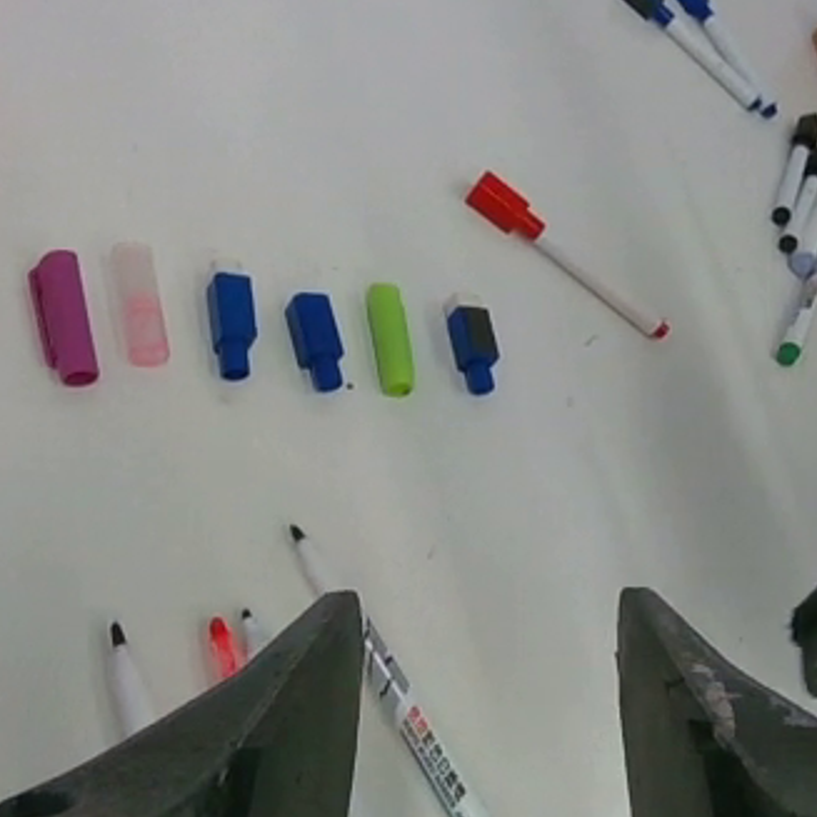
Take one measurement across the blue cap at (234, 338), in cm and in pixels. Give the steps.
Real size: about 3.7 cm
Edges: (228, 272), (238, 382)
Size in the image = sqrt((238 - 228)^2 + (382 - 272)^2) = 110 px
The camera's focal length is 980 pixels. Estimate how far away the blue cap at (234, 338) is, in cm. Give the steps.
Depth = focal length * real size / size in the image = 980 * 3.7 / 110 = 33.0 cm
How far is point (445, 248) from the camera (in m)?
0.39
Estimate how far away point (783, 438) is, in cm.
45.4
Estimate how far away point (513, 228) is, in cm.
41.4
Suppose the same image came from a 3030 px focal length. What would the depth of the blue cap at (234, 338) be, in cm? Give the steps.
Depth = focal length * real size / size in the image = 3030 * 3.7 / 110 = 101.9 cm
